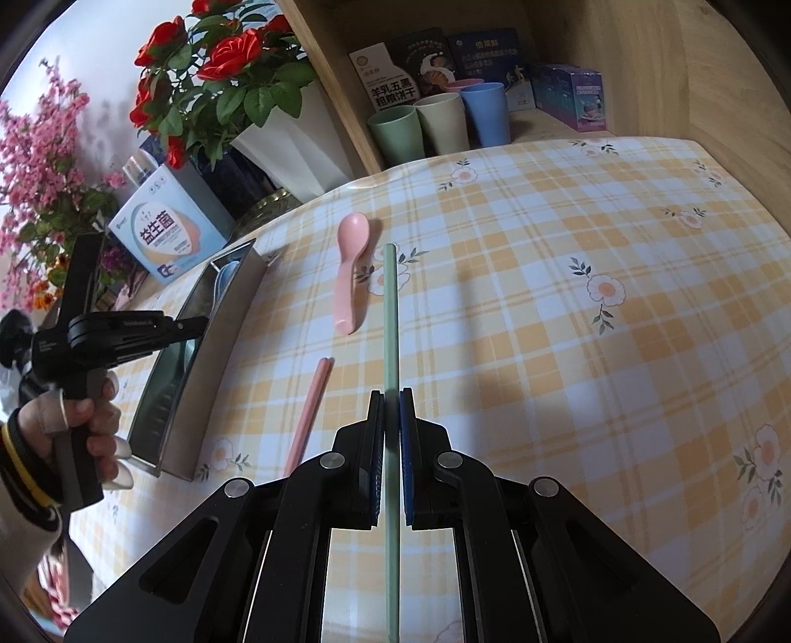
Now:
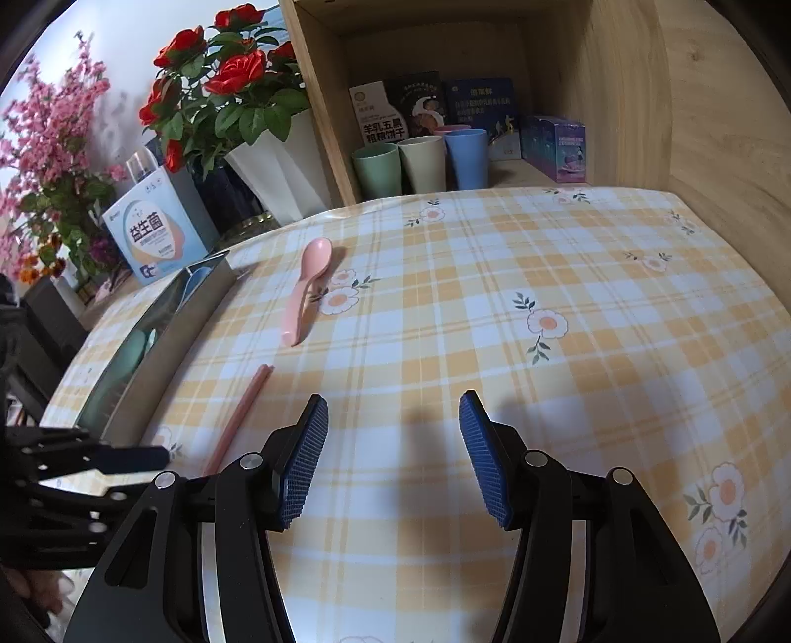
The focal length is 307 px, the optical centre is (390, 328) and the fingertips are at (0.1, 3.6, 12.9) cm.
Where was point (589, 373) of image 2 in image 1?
[650, 340]
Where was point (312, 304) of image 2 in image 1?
[361, 285]
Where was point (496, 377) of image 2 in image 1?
[568, 350]
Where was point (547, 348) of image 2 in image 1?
[610, 317]
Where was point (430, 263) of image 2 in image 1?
[476, 230]
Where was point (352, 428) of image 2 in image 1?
[433, 416]
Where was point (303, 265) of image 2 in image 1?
[341, 244]
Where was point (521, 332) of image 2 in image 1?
[584, 301]
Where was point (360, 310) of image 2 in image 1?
[415, 288]
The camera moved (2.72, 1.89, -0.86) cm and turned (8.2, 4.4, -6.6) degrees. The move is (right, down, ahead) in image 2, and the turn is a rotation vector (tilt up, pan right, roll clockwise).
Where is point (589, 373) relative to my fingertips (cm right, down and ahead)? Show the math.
In image 1: (650, 340)
Lens distortion: too large to triangulate
Depth ≈ 15.6 cm
Right of the camera ≈ 12.1 cm
Down from the camera ≈ 2.7 cm
Offset = (right, down, depth) - fingertips = (12.1, 2.7, 15.6) - (0.1, 3.6, 12.9) = (12.0, -0.9, 2.7) cm
Between the fingers? no
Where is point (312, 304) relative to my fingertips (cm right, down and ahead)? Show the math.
In image 1: (361, 285)
Lens distortion: small
With the camera's turn undone = (361, 285) rotated by (-8.2, -4.4, 6.6) degrees = (340, 325)
Parallax in x = 340 - 312 = 28 px
Pixels from centre = 340 - 390 = -50 px
Depth = (focal length × move right - pixels from centre × move ahead) / parallax = (307 × 2.72 - (-50) × (-0.86)) / 28 = (835.04 - 43) / 28 = 792.04 / 28 = 28.3 cm
Right of the camera = (x - centre x) × depth / focal length = (312 - 390) × 28.3 / 307 = -7.2 cm
Down from the camera = (y - centre y) × depth / focal length = (304 - 328) × 28.3 / 307 = -2.2 cm
Offset = (right, down, depth) - fingertips = (-7.2, -2.2, 28.3) - (0.1, 3.6, 12.9) = (-7.3, -5.8, 15.4) cm
Between the fingers? no
